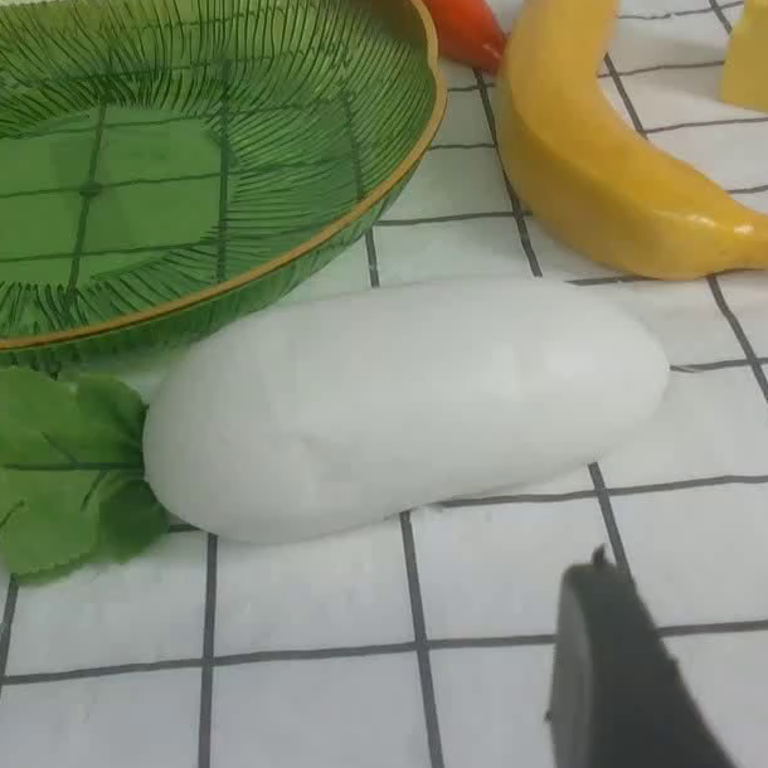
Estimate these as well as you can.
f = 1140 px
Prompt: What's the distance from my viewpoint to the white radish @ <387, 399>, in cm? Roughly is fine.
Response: 25

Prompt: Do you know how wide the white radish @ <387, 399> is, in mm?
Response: 51

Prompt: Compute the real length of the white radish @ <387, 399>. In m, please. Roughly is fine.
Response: 0.12

